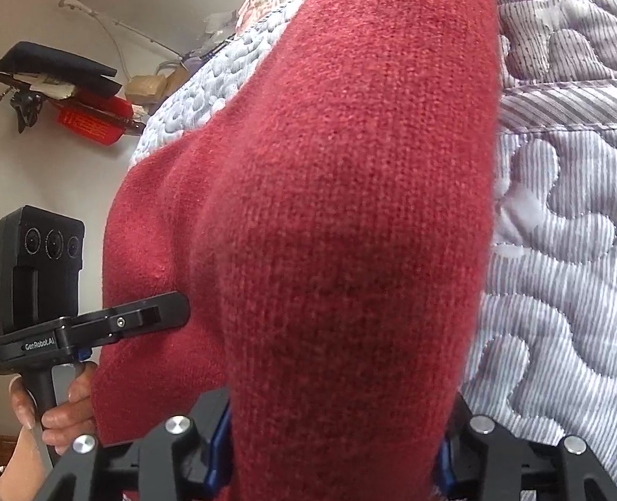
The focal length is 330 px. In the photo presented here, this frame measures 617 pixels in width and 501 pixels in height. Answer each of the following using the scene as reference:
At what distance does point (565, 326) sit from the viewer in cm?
8.7

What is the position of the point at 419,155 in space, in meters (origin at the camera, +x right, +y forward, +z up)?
(0.024, 0.069, 0.022)

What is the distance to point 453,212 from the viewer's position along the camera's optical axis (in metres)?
0.069

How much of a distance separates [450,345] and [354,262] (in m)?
0.030

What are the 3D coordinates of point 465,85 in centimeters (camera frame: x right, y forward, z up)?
(4.0, 7.3, 4.5)

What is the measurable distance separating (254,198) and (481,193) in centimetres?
5.5

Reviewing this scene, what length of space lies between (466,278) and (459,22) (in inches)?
2.94

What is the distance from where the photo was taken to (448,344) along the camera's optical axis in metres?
0.070

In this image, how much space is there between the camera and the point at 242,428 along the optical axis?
75 millimetres

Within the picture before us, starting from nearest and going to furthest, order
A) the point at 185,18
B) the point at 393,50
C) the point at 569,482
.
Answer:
the point at 569,482, the point at 393,50, the point at 185,18

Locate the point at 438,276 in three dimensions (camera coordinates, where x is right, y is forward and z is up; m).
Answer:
(0.028, 0.069, -0.005)

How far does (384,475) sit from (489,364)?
6.4 centimetres

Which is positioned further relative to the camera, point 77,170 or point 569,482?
point 77,170

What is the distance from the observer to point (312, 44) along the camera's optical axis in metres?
0.086

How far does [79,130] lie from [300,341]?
221.2cm

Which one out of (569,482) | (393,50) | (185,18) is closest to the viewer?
(569,482)

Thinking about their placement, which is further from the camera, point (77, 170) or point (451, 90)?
point (77, 170)

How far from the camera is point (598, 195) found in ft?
0.258

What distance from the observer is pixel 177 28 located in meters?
1.820

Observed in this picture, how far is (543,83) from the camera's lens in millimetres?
89

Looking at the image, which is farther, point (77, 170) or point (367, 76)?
point (77, 170)

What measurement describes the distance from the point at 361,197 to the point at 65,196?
226.6 cm

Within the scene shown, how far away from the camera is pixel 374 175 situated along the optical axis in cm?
6.9
